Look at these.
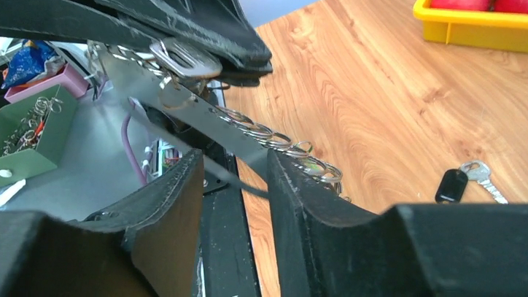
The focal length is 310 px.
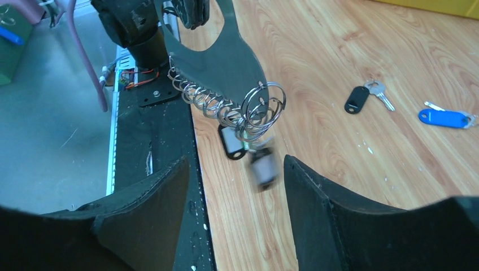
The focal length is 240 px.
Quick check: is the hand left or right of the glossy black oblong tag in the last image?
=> left
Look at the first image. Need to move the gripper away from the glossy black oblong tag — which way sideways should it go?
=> left
